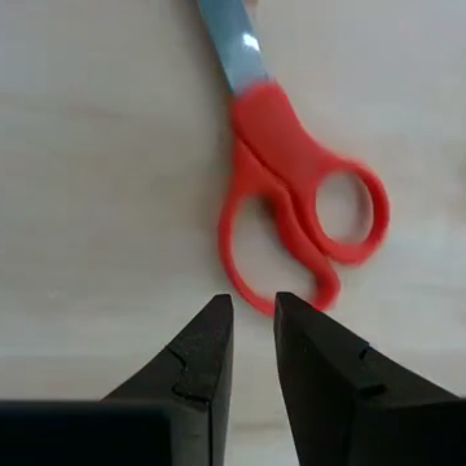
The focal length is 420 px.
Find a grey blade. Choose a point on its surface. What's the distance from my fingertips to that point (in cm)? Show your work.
Where the fingertips would meet: pixel (254, 310), depth: about 11.0 cm
Grey blade: pixel (240, 34), depth: about 11.4 cm
Forward = object depth - fingertip depth = 11.4 - 11.0 = 0.4 cm
Right of the fingertips: about -0.4 cm
Down from the fingertips: about -7.4 cm
Distance = sqrt(forward^2 + right^2 + down^2) = sqrt(0.4^2 + (-0.4)^2 + (-7.4)^2) = 7.4 cm
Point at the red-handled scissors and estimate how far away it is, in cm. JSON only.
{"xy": [282, 163], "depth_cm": 12.7}
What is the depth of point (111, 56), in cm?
11.0
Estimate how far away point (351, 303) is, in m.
0.151
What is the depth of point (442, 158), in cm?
13.9
